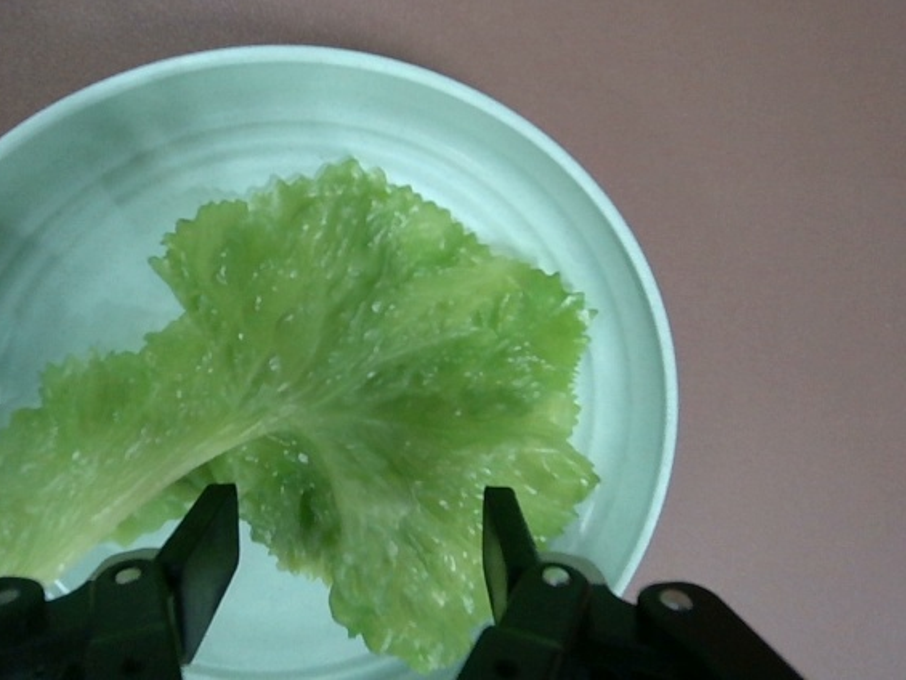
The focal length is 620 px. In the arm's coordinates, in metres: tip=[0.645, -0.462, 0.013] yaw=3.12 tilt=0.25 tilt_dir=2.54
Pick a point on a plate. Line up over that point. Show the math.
Plate: pixel (554, 215)
Where the gripper would land: (359, 537)
Offset right in the picture ≈ 0.054 m
Offset up in the picture ≈ 0.082 m
Picture right, in the arm's axes = (cos(yaw), sin(yaw)) = (cos(3.12), sin(3.12)) = (-1.000, 0.022)
Picture up, in the arm's axes = (-sin(yaw), cos(yaw)) = (-0.022, -1.000)
Move = offset right · picture right + offset up · picture up = 0.054 · (-1.000, 0.022) + 0.082 · (-0.022, -1.000) = (-0.056, -0.081) m
Target = tip + move = (0.645, -0.462) + (-0.056, -0.081) = (0.589, -0.543) m
Distance to move = √((-0.056)² + (-0.081)²) = 0.098 m
Lined up already (within 0.02 m)? 0.098 ≥ 0.02, so no
